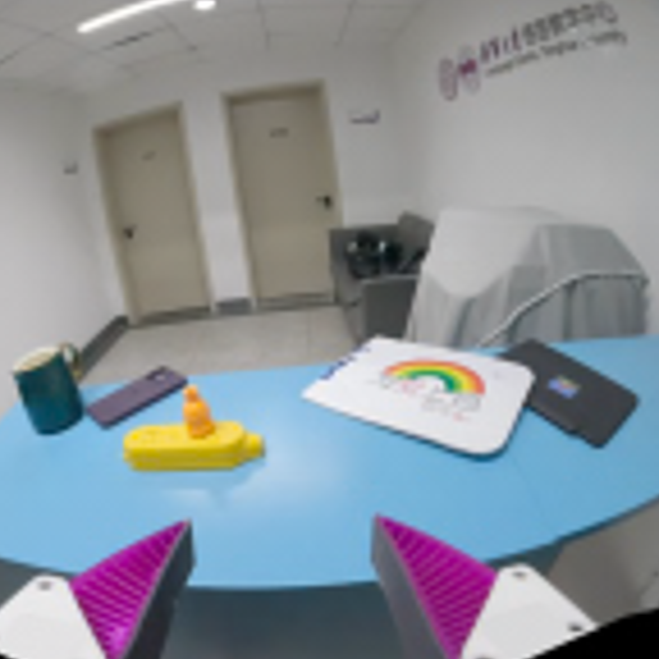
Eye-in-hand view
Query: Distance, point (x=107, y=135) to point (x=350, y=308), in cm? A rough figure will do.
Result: Approximately 285 centimetres.
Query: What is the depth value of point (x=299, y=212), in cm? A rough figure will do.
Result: Approximately 358 centimetres.
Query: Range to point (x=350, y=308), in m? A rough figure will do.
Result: Approximately 2.63 metres.
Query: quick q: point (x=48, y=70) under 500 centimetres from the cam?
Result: Yes.
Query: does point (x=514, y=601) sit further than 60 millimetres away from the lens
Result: Yes.
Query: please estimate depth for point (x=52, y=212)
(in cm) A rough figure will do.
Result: Approximately 252 centimetres.
